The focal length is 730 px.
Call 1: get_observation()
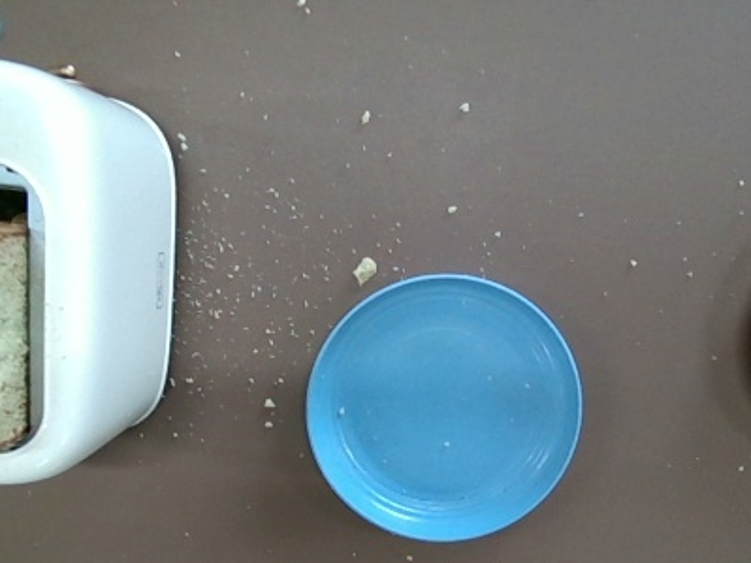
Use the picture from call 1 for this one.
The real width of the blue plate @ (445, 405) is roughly 0.198 m.
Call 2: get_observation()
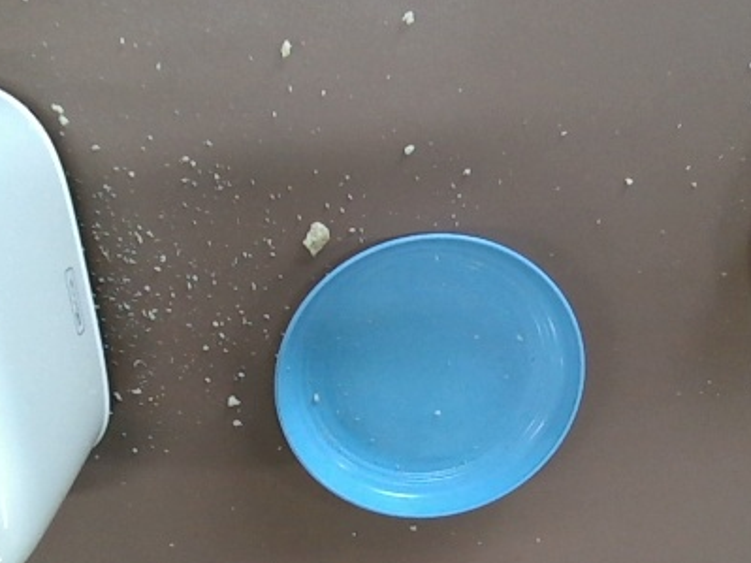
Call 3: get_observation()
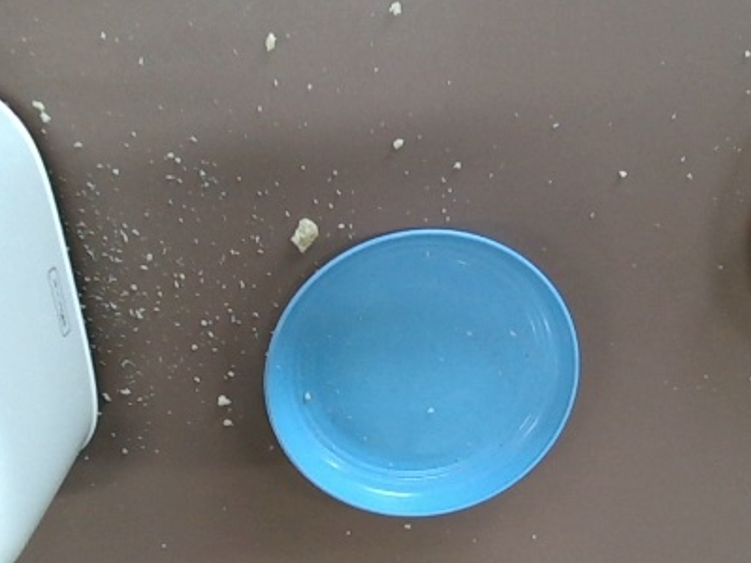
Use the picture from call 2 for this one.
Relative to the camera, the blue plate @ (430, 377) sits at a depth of 0.481 m.
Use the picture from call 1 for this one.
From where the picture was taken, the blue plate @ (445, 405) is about 0.542 m away.
